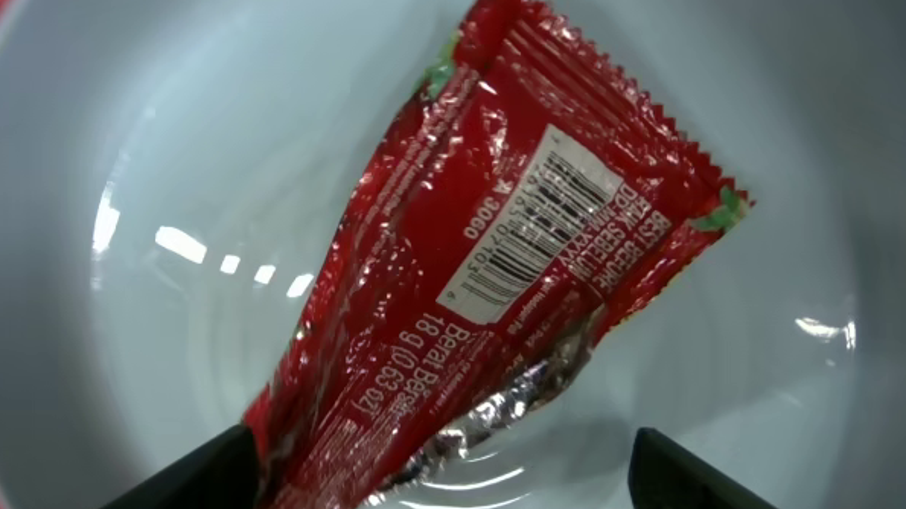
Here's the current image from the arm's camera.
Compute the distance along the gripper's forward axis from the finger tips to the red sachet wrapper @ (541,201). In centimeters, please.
~0.7 cm

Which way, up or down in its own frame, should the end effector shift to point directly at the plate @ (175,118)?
Up

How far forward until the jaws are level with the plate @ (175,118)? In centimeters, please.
~1.5 cm

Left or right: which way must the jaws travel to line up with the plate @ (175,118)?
Left

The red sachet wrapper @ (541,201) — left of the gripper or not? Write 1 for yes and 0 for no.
0

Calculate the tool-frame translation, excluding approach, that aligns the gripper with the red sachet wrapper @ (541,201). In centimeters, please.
Right by 1.6 cm / up by 4.7 cm

